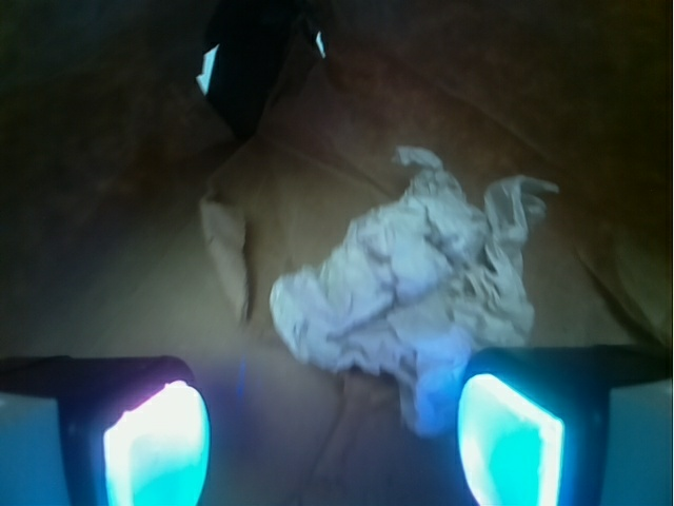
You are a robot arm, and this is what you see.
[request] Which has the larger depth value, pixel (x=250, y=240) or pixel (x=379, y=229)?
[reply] Pixel (x=250, y=240).
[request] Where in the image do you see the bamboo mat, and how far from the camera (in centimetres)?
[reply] No bamboo mat in view.
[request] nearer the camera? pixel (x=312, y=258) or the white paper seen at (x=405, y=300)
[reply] The white paper seen at (x=405, y=300).
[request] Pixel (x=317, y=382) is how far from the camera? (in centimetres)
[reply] Around 8.8 cm.
